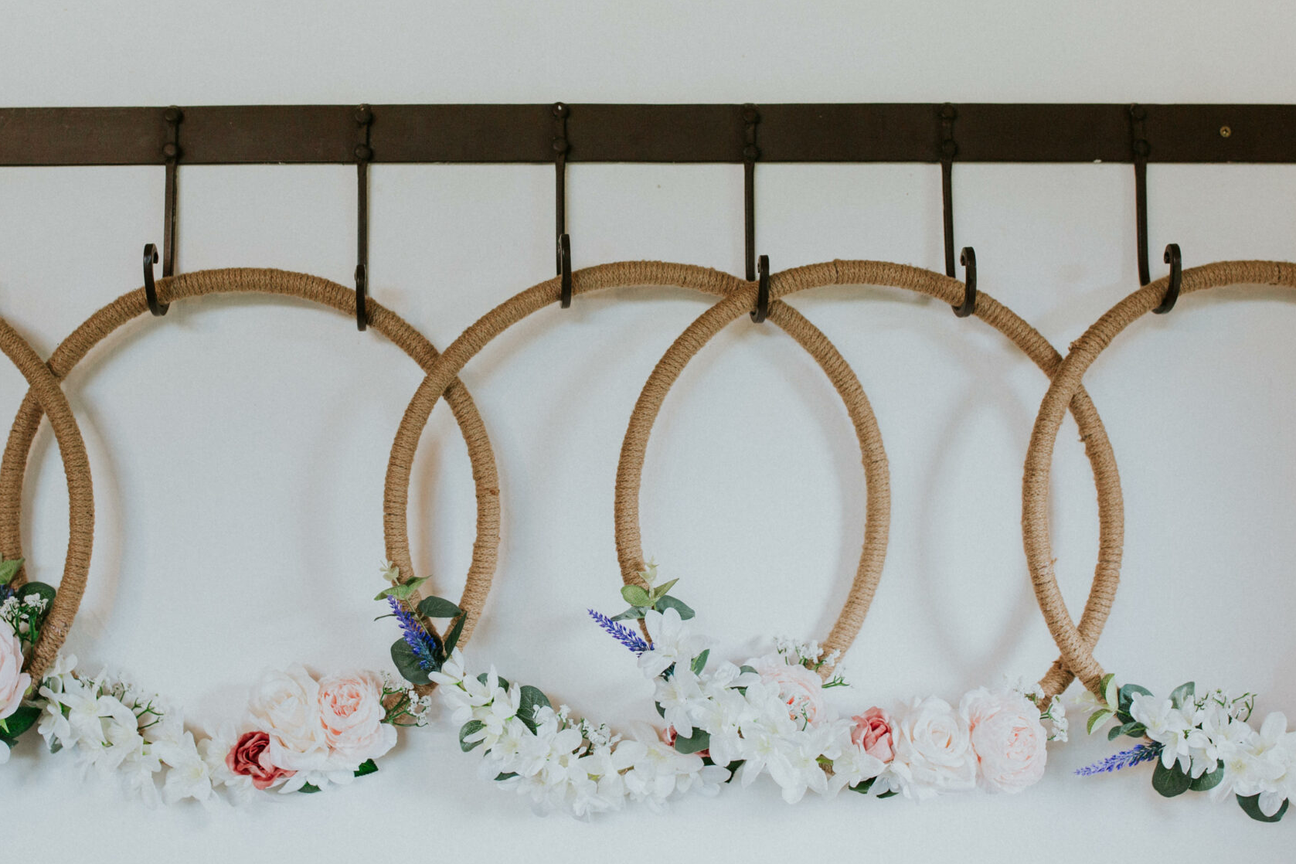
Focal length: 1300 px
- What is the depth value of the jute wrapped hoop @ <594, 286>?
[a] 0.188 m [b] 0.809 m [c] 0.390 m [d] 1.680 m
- b
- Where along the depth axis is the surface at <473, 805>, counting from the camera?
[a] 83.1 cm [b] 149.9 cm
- a
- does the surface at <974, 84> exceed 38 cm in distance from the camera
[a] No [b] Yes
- b
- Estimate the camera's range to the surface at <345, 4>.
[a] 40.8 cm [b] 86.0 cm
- b
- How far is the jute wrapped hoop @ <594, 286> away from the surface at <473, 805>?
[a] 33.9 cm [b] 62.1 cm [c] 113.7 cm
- a
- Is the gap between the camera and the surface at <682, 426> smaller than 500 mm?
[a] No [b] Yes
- a
